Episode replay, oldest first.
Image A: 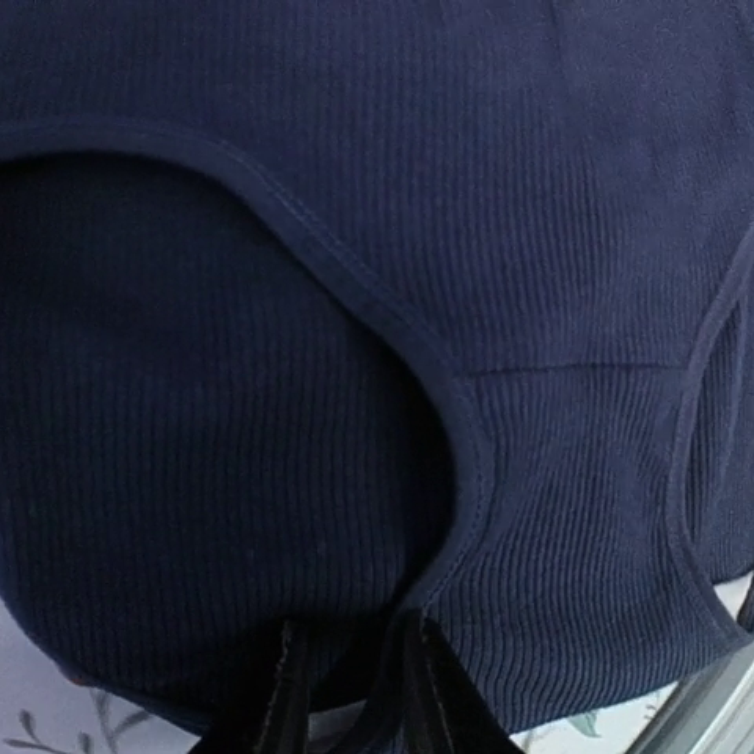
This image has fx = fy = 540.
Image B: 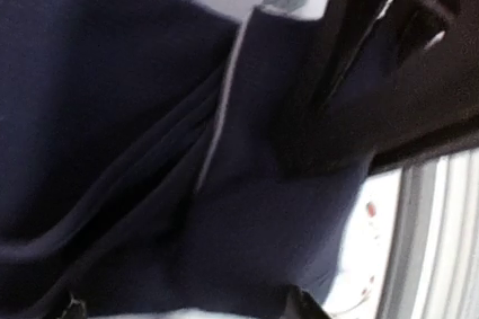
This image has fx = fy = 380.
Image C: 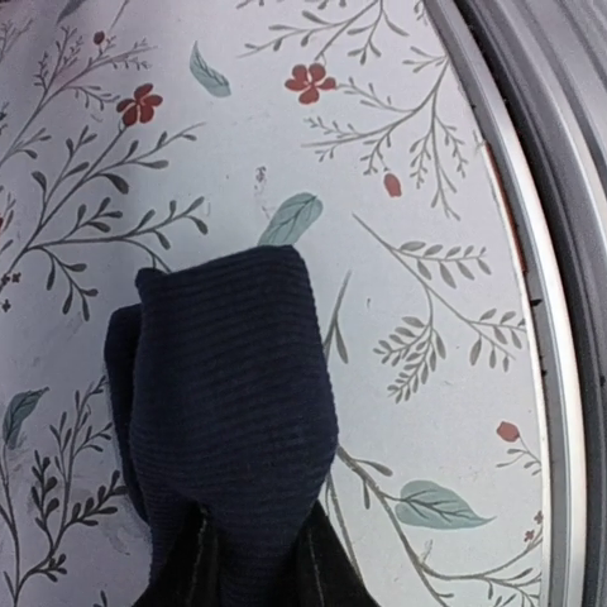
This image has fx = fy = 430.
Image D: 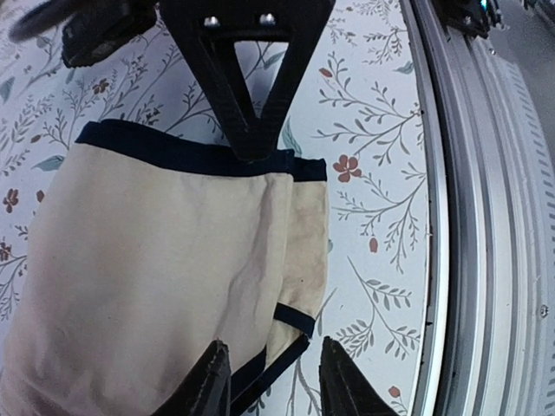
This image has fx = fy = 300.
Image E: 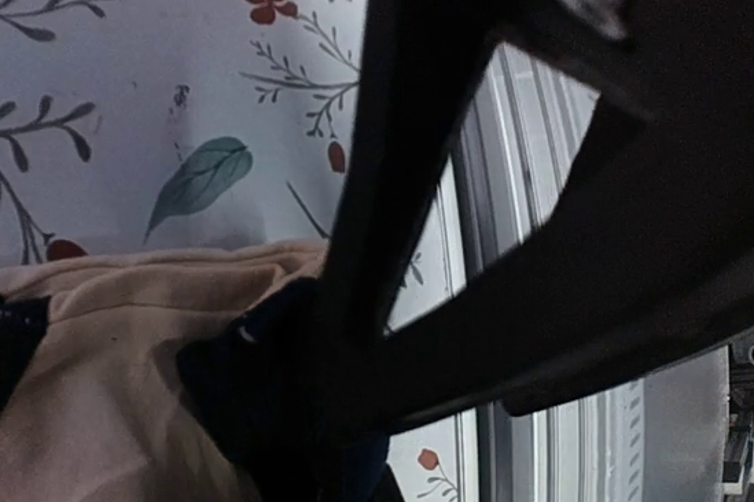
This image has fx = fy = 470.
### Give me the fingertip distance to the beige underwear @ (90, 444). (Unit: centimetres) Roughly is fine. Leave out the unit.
6

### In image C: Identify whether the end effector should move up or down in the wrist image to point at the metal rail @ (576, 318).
up

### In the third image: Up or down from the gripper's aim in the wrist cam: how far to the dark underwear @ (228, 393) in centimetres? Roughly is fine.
4 up

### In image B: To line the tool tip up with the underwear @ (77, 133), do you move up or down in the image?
up

